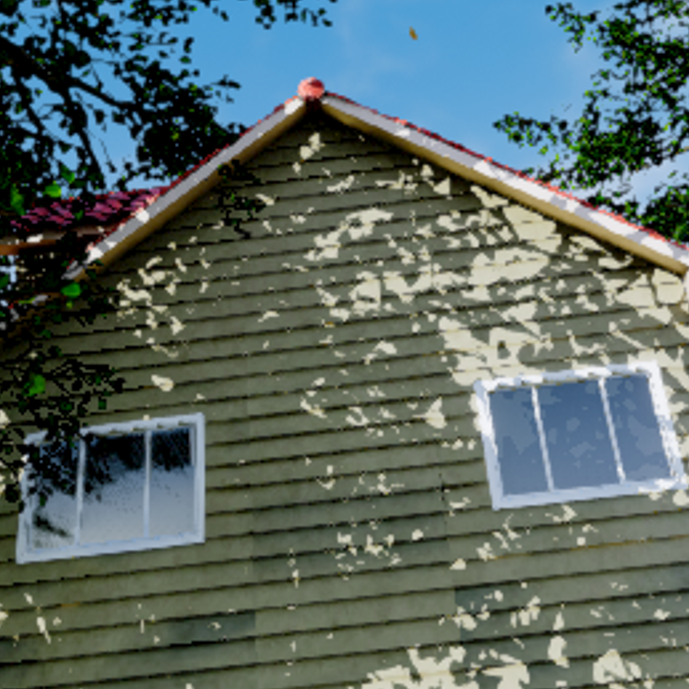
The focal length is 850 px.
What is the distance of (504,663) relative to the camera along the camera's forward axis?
8265mm

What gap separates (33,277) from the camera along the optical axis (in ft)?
36.0

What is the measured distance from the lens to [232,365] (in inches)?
383

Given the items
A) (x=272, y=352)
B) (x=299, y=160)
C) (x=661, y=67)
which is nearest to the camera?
(x=272, y=352)

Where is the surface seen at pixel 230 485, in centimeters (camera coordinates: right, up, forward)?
(-120, -148, 921)

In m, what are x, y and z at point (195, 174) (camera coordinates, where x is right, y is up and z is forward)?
(-1.80, 2.10, 10.41)

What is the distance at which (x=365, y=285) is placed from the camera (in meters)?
9.90

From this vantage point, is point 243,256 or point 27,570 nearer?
point 27,570

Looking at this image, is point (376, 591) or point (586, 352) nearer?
point (376, 591)

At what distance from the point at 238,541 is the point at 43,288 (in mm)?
6003

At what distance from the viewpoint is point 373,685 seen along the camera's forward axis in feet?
27.4

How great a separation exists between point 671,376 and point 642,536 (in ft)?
5.77

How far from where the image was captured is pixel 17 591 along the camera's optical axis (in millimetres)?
9073

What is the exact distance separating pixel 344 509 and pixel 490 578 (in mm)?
1636

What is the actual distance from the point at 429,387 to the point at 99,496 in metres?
3.76

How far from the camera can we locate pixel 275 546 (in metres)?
8.92

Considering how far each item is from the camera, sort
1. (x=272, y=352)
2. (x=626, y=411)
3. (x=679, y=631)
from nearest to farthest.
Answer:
(x=679, y=631) < (x=626, y=411) < (x=272, y=352)

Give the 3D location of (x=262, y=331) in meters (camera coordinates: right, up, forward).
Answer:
(-0.93, 0.17, 9.83)

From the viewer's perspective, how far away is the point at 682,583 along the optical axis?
8334mm

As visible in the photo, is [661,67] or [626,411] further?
[661,67]

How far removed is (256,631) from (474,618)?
216cm

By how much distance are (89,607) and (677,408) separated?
644 cm

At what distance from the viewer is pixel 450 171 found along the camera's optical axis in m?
10.3
